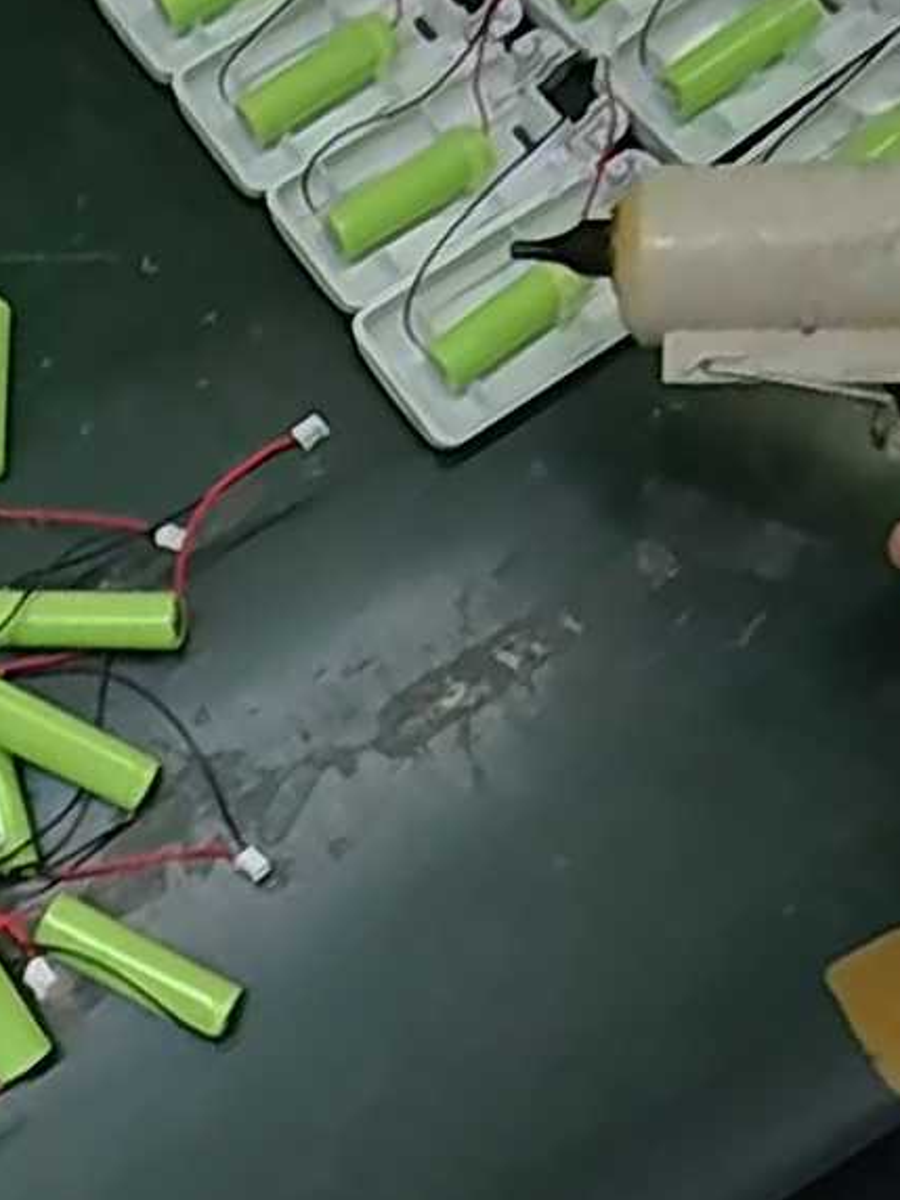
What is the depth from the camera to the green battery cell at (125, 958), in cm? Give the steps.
Edges: (40, 914), (234, 1019)
True size parallel to the image plane ≈ 5.1 cm
Apparent size = √((234 − 40)² + (1019 − 914)²) = 221 px
Focal length ≈ 1490 px
Distance from the camera = focal length × true size / apparent size = 1490 × 5.1 / 221 = 34.4 cm
